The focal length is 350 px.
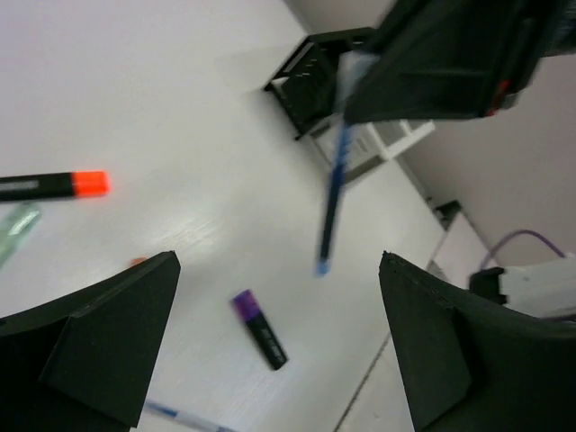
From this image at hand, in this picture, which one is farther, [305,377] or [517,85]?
[305,377]

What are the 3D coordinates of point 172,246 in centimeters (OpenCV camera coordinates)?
(-14.3, 3.6, 42.3)

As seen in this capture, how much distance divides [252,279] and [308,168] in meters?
0.23

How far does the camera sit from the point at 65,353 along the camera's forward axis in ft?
0.25

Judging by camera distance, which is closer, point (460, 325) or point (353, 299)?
point (460, 325)

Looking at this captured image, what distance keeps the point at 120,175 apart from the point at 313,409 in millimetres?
380

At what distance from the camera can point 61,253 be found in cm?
35.6

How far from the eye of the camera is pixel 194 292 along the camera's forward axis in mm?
419

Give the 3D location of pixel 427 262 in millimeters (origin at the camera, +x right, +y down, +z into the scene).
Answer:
(267, 91, 692)

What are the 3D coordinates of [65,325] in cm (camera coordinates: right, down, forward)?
(-5.0, 2.4, 7.7)

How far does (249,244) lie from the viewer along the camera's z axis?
19.08 inches

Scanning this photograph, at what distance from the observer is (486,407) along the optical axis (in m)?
0.07

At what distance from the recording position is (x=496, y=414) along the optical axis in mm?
69

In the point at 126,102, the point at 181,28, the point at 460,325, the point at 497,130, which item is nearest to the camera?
the point at 460,325

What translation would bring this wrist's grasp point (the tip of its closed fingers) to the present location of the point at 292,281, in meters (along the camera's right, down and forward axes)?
(0.009, 0.074, 0.355)

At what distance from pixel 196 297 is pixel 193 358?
68 millimetres

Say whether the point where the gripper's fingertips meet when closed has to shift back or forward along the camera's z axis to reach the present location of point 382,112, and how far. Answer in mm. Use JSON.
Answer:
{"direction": "forward", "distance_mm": 29}

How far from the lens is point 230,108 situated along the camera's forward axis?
548 mm

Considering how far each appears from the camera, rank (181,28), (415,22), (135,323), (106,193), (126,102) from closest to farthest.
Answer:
(135,323) < (415,22) < (106,193) < (126,102) < (181,28)

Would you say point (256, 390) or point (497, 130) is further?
point (497, 130)

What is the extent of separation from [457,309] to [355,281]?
500mm

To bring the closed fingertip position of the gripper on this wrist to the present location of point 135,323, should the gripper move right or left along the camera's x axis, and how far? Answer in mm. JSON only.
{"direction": "left", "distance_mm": 42}

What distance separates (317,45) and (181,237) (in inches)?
13.05

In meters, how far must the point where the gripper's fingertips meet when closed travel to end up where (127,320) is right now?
0.06

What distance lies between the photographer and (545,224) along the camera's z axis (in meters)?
0.74

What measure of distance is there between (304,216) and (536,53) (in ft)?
1.33

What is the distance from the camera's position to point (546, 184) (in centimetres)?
70.1
